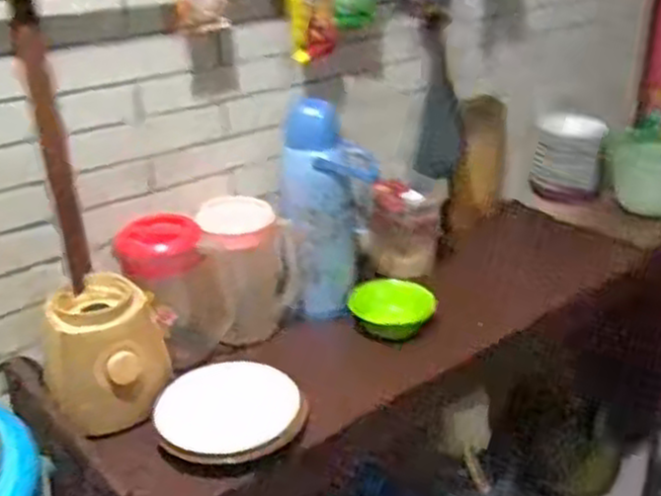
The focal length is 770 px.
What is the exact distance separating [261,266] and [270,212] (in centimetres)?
9.4

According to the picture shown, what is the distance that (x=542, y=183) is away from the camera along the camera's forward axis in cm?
179.4

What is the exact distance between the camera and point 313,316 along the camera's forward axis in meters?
1.36

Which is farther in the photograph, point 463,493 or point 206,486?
point 463,493

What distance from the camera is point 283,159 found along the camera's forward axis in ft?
4.13

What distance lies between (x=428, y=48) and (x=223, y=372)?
729mm

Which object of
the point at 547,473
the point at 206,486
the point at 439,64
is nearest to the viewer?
the point at 206,486

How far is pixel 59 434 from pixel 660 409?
151.5 cm

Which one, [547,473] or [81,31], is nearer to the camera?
[81,31]

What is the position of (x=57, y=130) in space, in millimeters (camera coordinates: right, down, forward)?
(-384, -167, 1124)

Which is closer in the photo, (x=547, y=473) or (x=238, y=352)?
(x=238, y=352)

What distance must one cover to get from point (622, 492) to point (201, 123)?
4.787 feet

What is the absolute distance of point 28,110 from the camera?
1.09 metres

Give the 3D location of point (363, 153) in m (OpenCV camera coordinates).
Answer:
(0.058, -0.162, 1.307)

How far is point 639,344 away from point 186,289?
4.169 ft

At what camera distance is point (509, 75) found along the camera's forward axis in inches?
74.24

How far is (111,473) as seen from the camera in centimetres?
108.5

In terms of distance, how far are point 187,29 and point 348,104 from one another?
36.5 cm

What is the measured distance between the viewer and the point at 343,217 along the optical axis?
1.31 meters

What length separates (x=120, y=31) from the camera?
112.6cm

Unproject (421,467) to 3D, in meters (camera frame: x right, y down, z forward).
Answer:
(0.195, 0.466, 1.620)

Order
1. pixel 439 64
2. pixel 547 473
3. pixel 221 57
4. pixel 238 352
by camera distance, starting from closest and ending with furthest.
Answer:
1. pixel 221 57
2. pixel 238 352
3. pixel 439 64
4. pixel 547 473

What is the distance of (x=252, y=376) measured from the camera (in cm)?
113.9
